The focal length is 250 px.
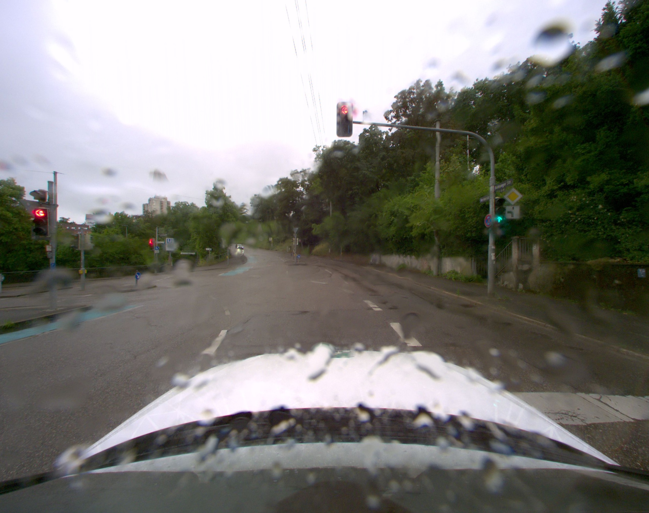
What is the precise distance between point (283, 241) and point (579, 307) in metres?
65.5

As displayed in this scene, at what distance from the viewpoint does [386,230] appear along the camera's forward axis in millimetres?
20569

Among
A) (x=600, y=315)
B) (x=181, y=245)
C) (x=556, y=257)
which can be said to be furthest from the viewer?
(x=181, y=245)

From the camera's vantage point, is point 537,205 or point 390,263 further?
point 390,263

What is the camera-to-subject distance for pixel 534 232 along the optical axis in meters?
10.00

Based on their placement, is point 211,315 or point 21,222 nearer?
point 211,315

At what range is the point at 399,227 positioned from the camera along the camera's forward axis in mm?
19838

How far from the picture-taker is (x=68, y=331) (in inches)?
230

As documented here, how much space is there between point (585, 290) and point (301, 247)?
49213 millimetres

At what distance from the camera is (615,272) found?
6054 mm

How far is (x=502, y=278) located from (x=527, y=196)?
336 cm

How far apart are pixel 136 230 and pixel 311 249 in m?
52.0

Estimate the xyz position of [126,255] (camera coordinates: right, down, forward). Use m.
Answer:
(-19.13, -0.12, 24.48)

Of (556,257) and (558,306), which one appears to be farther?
(556,257)

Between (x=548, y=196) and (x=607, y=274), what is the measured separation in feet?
9.74

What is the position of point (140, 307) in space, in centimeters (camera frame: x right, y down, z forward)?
(-610, 166, 839)

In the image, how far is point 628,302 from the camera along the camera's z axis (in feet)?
19.0

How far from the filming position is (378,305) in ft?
24.9

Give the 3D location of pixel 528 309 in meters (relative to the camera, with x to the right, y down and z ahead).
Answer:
(5.38, 1.37, 6.45)

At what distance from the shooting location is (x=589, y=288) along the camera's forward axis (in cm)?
666

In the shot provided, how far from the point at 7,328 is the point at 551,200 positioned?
15495mm

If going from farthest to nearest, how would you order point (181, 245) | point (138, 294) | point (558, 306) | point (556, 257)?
point (181, 245) → point (138, 294) → point (556, 257) → point (558, 306)

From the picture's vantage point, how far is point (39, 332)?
19.1 feet
